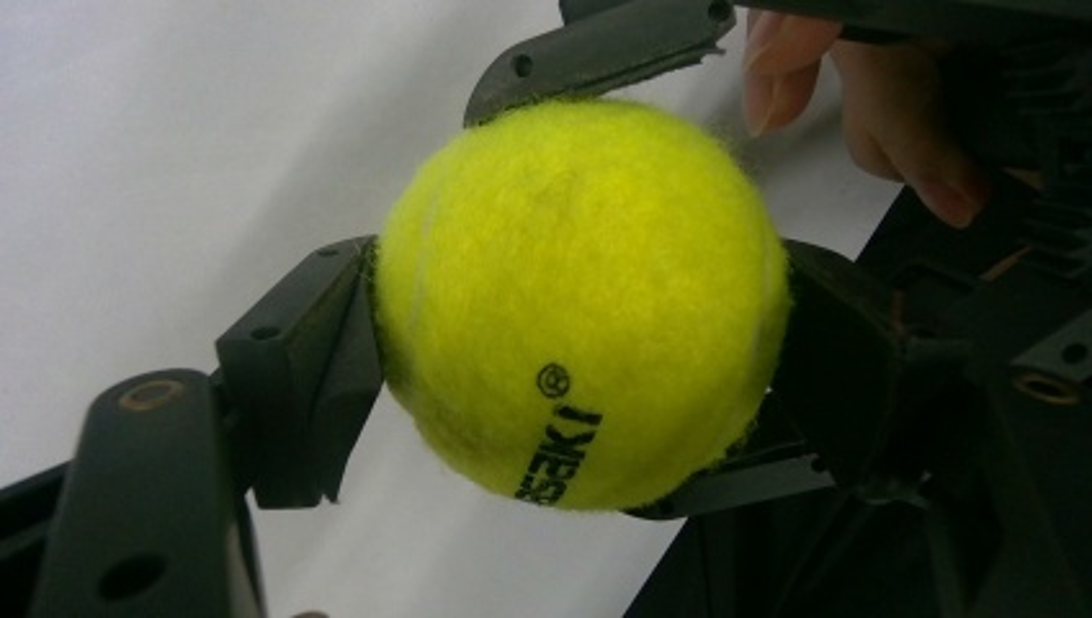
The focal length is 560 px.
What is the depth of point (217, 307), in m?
0.155
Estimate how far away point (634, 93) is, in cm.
17.1
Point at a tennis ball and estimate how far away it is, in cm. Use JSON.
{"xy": [580, 289], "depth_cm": 7.5}
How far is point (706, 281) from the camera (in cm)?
7.8
